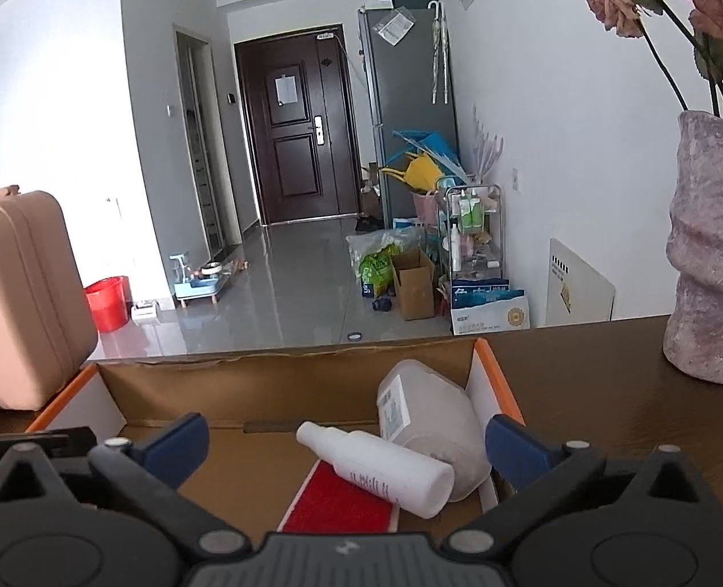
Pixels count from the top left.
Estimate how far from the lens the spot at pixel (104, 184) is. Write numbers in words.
Eight feet.
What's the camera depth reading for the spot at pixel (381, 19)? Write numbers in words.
Eight feet.
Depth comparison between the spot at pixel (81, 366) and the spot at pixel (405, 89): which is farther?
The spot at pixel (405, 89).
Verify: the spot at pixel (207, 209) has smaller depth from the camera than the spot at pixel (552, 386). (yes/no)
No.
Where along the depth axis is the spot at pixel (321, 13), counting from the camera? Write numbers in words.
Twelve feet.
